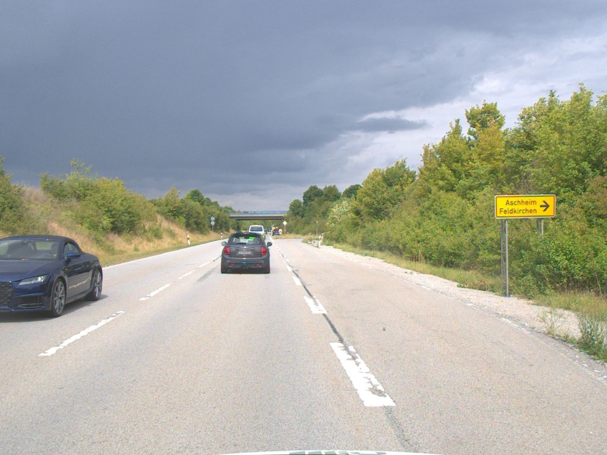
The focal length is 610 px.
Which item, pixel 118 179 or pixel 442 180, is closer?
pixel 442 180

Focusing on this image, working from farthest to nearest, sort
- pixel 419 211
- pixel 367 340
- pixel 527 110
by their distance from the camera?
pixel 419 211
pixel 527 110
pixel 367 340

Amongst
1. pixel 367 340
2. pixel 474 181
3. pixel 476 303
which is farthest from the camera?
pixel 474 181

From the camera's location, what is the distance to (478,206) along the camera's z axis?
27982 mm

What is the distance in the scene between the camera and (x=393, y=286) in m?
17.4

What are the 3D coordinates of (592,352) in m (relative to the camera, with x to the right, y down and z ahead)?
(3.68, 1.52, 7.80)

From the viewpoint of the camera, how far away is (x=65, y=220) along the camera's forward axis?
1588 inches

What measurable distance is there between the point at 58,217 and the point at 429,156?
26.2 metres

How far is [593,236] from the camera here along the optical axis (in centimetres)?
1583

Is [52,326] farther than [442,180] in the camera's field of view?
No

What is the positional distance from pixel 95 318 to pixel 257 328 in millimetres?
3072

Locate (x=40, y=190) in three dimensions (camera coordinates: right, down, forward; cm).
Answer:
(-1868, -252, 4359)

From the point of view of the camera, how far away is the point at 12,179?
3495 cm

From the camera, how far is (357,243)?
5357 centimetres

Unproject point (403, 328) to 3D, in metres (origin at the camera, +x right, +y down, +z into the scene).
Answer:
(1.59, 1.53, 9.72)

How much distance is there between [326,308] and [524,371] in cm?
591

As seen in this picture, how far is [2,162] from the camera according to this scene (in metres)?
33.5

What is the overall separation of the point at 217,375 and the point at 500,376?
302 centimetres

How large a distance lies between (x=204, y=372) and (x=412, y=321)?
15.6 feet

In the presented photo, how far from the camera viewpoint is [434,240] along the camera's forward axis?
2926 cm

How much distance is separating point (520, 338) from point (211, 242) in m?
68.4

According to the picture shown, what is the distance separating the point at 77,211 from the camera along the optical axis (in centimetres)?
4643

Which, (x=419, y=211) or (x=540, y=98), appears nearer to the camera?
(x=540, y=98)
